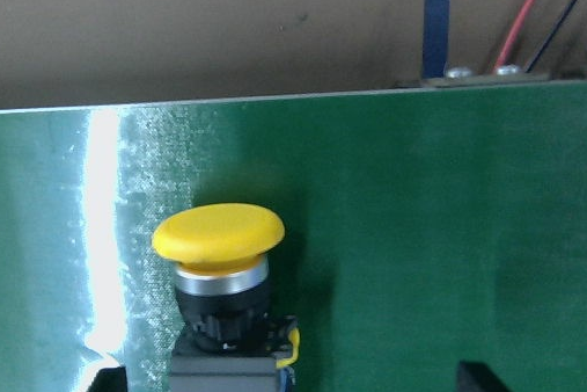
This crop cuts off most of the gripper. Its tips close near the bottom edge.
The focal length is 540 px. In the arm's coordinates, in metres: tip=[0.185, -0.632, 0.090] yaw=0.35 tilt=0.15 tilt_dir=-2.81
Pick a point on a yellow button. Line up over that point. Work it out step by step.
Yellow button: at (219, 239)
Going straight down, the gripper lands at: (288, 376)
Error right in the picture ≈ -0.019 m
Error up in the picture ≈ 0.042 m
Picture right, in the arm's axes = (cos(yaw), sin(yaw)) = (cos(0.35), sin(0.35)) = (0.939, 0.343)
Picture up, in the arm's axes = (-sin(yaw), cos(yaw)) = (-0.343, 0.939)
Move = error right × picture right + error up × picture up = -0.019 × (0.939, 0.343) + 0.042 × (-0.343, 0.939) = (-0.032, 0.033) m
Target = tip + move = (0.185, -0.632) + (-0.032, 0.033) = (0.153, -0.599) m
Length of the move = √((-0.032)² + 0.033²) = 0.046 m
Lined up before the move (within 0.02 m)? 0.046 ≥ 0.02, so no
